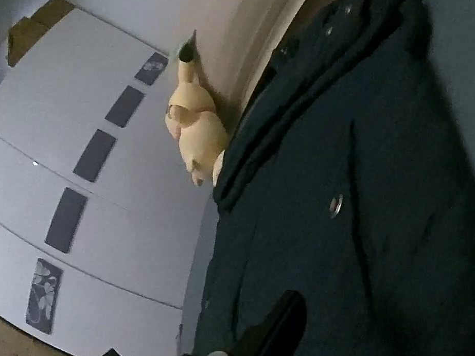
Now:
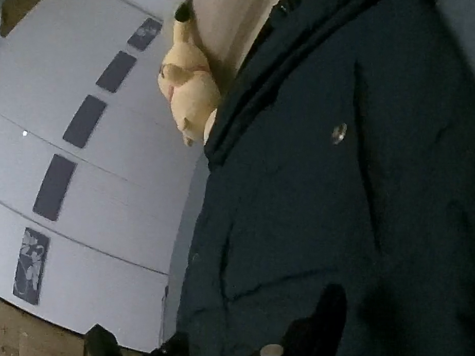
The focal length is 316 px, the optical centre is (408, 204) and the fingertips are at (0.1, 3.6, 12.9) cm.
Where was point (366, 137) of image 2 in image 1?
[361, 209]
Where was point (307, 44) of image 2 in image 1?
[306, 96]
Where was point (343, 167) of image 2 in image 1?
[340, 245]
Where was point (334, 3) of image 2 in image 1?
[330, 54]
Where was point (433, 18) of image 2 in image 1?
[422, 77]
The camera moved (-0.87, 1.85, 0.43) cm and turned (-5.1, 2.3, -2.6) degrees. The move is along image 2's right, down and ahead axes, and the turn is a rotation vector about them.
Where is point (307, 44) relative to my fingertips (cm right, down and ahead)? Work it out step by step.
Same point in image 1: (306, 96)
Lens distortion: too large to triangulate
Estimated depth ≈ 27.7 cm
Right of the camera ≈ -10.2 cm
Down from the camera ≈ -16.1 cm
From the fingertips = (right, down, depth) - fingertips = (-10.2, -16.1, 27.7) - (0.1, 3.6, 12.9) = (-10.3, -19.7, 14.8) cm
Between the fingers? no
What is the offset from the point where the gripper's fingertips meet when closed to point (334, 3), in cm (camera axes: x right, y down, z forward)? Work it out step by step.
Same point in image 1: (330, 54)
Lens distortion: too large to triangulate
Estimated depth ≈ 25.2 cm
Right of the camera ≈ -7.1 cm
Down from the camera ≈ -19.3 cm
From the fingertips = (right, down, depth) - fingertips = (-7.1, -19.3, 25.2) - (0.1, 3.6, 12.9) = (-7.2, -22.9, 12.3) cm
Between the fingers? no
